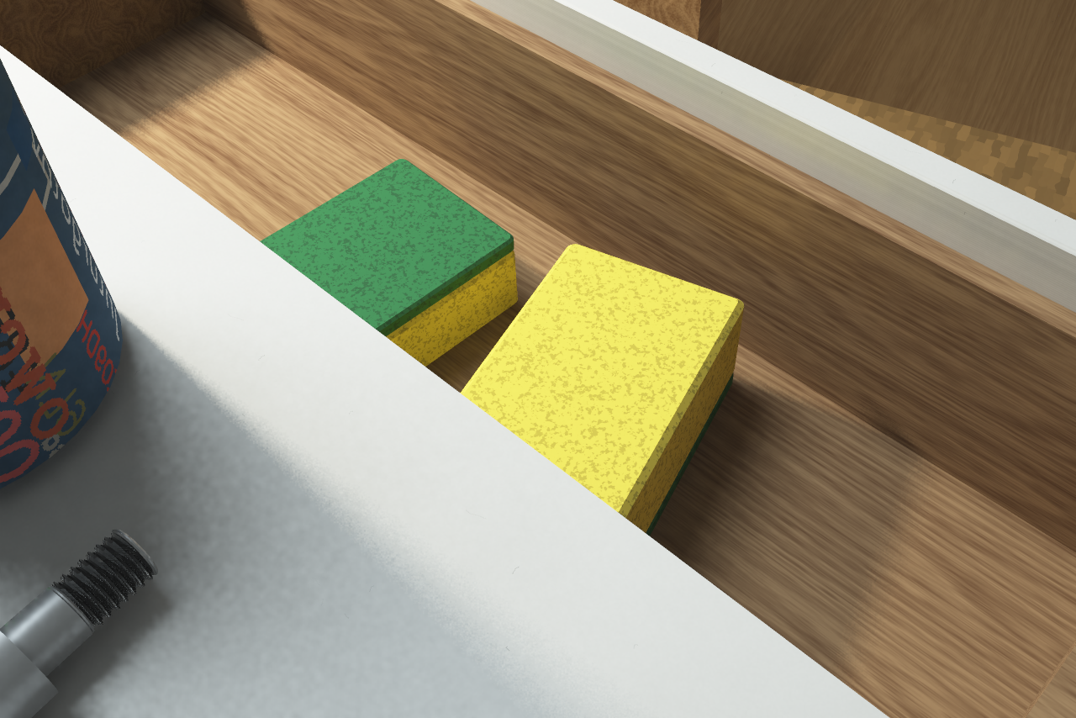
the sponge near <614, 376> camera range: 32.6 cm.
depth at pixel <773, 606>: 32.0 cm.
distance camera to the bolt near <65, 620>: 19.6 cm.
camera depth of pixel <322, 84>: 49.1 cm.
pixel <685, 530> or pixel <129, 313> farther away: Pixel <685, 530>.
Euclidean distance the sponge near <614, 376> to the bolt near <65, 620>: 17.2 cm.
